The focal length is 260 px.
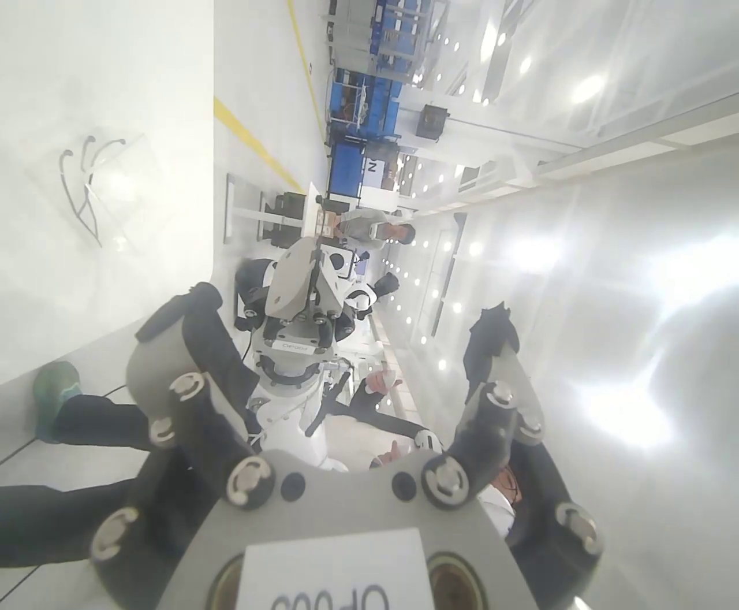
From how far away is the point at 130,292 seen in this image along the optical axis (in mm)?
340

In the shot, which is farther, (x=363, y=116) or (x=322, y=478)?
(x=363, y=116)

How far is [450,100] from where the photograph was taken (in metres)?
5.015

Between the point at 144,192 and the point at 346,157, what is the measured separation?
6248mm

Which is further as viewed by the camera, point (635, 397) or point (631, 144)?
point (631, 144)

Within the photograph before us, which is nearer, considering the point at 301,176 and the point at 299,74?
the point at 299,74

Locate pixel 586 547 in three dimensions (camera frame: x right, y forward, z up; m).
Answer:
(0.053, 0.059, -0.057)

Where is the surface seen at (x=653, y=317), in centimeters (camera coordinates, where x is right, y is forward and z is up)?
(370.2, 318.9, -17.9)

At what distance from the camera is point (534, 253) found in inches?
180.76

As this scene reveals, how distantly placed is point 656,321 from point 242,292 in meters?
4.789

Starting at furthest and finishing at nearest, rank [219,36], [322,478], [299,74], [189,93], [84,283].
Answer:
[299,74]
[219,36]
[189,93]
[84,283]
[322,478]

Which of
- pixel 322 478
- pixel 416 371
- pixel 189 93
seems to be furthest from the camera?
pixel 416 371

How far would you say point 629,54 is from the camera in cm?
360.9

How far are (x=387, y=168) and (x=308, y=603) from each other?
7061 mm

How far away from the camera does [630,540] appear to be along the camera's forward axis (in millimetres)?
2823

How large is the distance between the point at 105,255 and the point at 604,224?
5541 millimetres

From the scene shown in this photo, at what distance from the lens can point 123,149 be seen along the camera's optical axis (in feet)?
0.976

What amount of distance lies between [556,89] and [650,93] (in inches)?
50.62

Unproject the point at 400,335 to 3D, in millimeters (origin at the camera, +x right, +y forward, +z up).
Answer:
(1264, 7118, -897)

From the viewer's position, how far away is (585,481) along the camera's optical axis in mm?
3333

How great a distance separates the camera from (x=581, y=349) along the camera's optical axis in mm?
3752

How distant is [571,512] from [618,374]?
4.770 meters

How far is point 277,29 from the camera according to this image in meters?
2.242
